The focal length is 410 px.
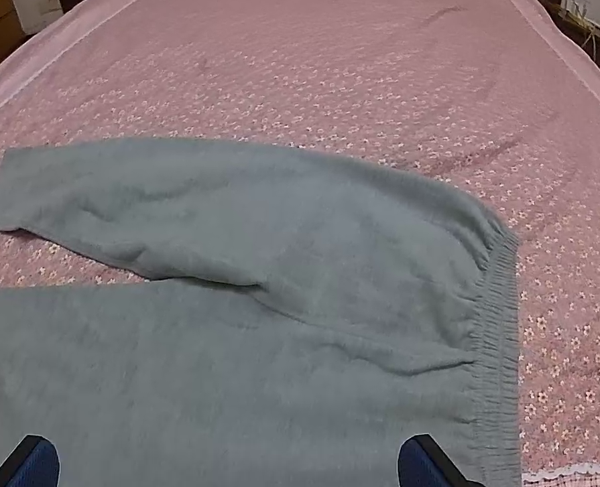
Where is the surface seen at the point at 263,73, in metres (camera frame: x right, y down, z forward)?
(-0.047, -0.263, 0.598)

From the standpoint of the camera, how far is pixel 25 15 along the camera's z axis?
1.805m

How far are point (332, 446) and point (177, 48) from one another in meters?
0.689

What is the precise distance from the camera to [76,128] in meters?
0.498

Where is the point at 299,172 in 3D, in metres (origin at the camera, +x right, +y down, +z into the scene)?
(0.001, -0.075, 0.433)

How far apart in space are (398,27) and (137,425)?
862mm

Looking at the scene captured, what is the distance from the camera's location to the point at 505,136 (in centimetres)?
52.6

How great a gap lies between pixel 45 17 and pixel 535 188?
2.579m

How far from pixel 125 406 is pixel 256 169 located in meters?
0.267

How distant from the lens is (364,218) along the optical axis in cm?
40.1

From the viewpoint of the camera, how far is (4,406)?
261 mm

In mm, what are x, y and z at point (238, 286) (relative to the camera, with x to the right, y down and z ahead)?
(-51, 36, 342)

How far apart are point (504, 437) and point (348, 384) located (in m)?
0.141

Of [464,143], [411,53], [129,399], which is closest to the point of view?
[129,399]

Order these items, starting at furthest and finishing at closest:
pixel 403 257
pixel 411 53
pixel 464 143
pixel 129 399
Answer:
pixel 411 53 → pixel 464 143 → pixel 403 257 → pixel 129 399

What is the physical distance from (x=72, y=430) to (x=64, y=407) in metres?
0.021

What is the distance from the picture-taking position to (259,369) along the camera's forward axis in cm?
30.2

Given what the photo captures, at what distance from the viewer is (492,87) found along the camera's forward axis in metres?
0.639

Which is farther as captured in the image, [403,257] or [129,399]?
[403,257]

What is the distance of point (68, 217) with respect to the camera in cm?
38.1

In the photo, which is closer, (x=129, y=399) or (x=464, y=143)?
(x=129, y=399)

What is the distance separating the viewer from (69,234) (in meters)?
0.375

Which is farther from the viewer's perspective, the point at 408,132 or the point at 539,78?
the point at 539,78
